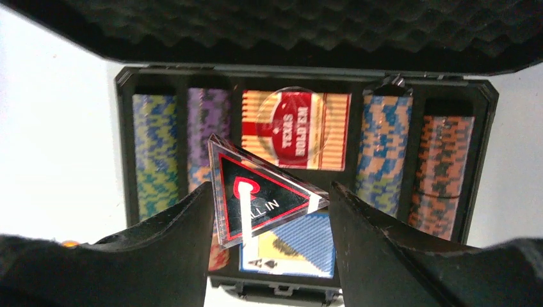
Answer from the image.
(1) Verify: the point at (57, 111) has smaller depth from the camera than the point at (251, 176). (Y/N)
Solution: N.
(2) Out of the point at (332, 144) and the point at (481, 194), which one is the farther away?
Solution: The point at (481, 194).
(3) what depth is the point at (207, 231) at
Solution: Approximately 5 in.
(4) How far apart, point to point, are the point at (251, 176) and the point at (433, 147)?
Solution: Approximately 7 in.
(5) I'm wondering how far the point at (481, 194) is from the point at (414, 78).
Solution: Approximately 6 in.
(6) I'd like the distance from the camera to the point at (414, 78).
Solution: Approximately 9 in.
